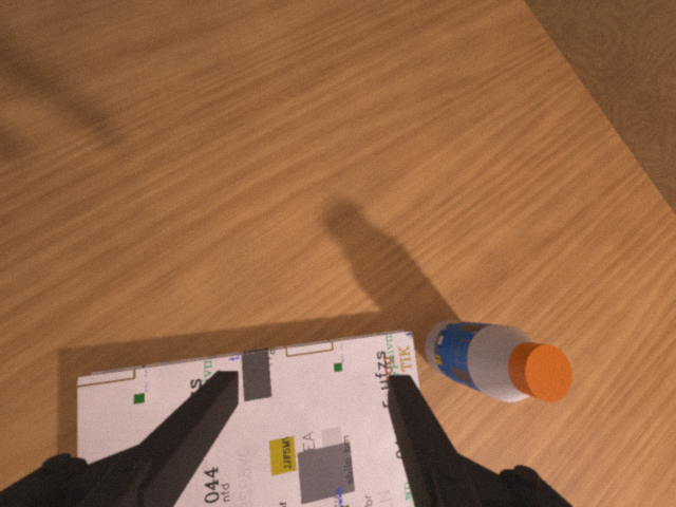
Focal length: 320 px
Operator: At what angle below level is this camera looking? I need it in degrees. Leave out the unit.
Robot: 75
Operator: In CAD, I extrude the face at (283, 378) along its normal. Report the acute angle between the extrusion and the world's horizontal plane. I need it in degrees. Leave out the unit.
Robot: 90
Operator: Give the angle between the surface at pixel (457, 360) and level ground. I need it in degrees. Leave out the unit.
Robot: 90
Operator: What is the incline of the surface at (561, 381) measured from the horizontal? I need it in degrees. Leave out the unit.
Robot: 0
